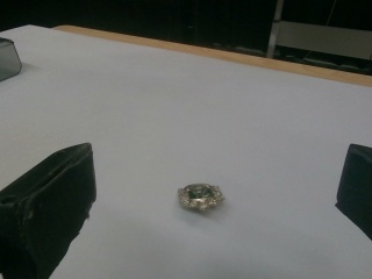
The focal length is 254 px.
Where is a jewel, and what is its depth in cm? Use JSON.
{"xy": [201, 197], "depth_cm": 18.8}
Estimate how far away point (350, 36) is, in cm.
140.8
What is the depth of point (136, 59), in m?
0.43
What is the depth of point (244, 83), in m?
0.36
